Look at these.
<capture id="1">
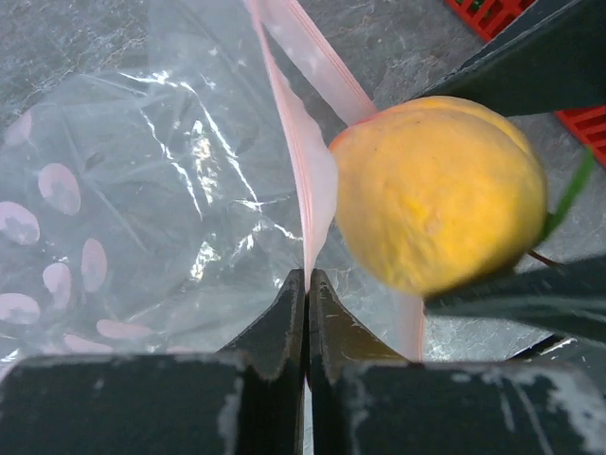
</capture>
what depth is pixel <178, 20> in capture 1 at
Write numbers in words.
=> fourteen inches
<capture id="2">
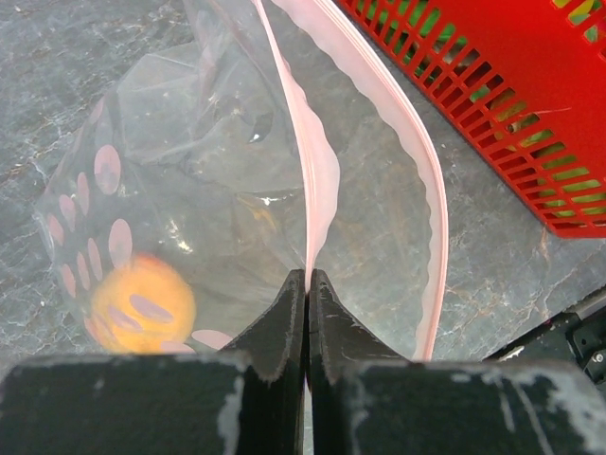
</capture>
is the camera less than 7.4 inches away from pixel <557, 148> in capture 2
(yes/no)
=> no
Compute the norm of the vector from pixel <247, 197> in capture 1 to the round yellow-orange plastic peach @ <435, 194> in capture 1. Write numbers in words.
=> nine inches
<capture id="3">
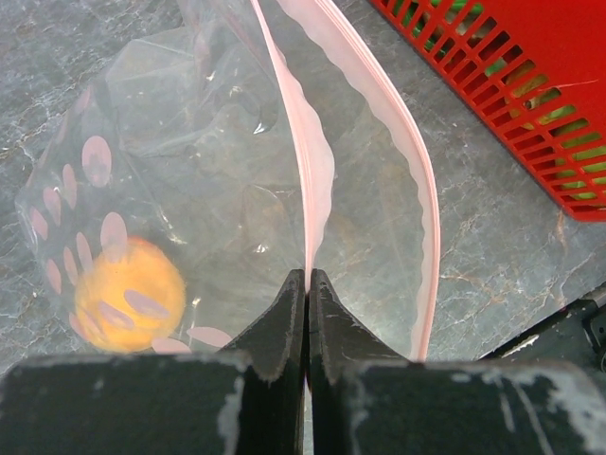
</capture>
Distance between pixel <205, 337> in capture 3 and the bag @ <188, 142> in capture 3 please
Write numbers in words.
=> seven inches
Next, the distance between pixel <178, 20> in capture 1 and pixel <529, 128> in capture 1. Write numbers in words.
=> thirteen inches
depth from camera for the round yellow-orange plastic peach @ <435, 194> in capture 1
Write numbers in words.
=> five inches
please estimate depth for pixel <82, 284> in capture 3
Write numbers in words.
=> fourteen inches
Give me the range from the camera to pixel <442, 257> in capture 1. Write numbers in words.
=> five inches
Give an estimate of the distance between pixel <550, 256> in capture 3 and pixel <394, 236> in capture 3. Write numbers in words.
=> seven inches
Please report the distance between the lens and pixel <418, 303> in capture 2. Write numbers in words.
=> sixteen inches
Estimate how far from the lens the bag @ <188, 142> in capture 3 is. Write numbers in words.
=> fourteen inches
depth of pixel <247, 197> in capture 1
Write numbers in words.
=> thirteen inches
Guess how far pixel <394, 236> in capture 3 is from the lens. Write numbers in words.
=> fifteen inches
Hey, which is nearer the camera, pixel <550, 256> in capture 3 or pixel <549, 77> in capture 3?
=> pixel <549, 77> in capture 3
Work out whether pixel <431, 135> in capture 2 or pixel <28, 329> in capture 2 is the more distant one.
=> pixel <431, 135> in capture 2
